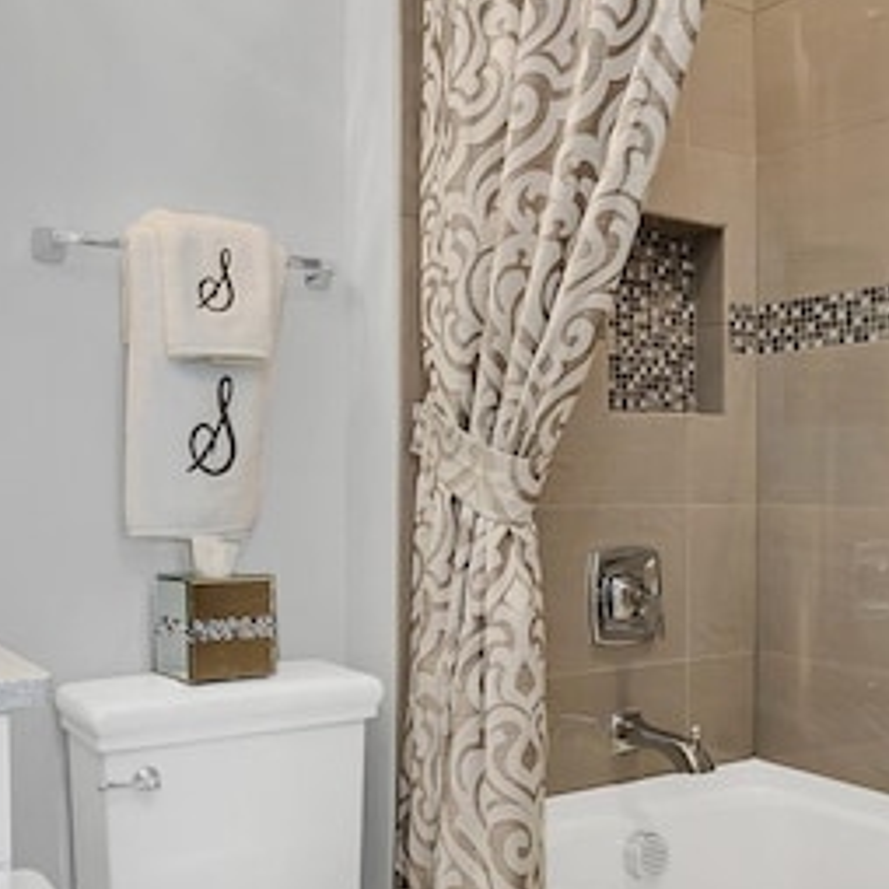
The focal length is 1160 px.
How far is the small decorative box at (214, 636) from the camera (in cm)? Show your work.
Edges: (150, 629), (277, 629)
Actual span ≈ 20.7 cm
Apparent span = 277 - 150 = 127 px
Depth = focal length * actual span / apparent span = 1160 * 20.7 / 127 = 189.1 cm
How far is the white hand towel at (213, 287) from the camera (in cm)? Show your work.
Edges: (125, 283), (281, 283)
Actual span ≈ 25.8 cm
Apparent span = 281 - 125 = 156 px
Depth = focal length * actual span / apparent span = 1160 * 25.8 / 156 = 191.8 cm
